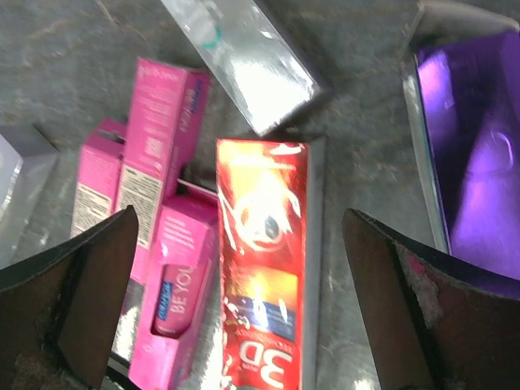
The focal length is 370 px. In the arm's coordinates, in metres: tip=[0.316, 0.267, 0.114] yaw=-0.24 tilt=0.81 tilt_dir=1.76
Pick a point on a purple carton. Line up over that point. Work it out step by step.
Purple carton: pixel (467, 92)
Spot straight below the gripper: (284, 190)
Offset right in the image ≈ 0.084 m
Offset up in the image ≈ 0.051 m
Image right, in the arm's axes = (cos(yaw), sin(yaw)) = (cos(-0.24), sin(-0.24)) = (0.971, -0.238)
Image up, in the arm's axes = (-sin(yaw), cos(yaw)) = (0.238, 0.971)
Move = offset right × image right + offset up × image up = 0.084 × (0.971, -0.238) + 0.051 × (0.238, 0.971) = (0.094, 0.030) m
New position = tip + move = (0.316, 0.267) + (0.094, 0.030) = (0.410, 0.297) m
Length of the move = √(0.094² + 0.030²) = 0.099 m
Lined up before the move (within 0.02 m)? 0.099 ≥ 0.02, so no
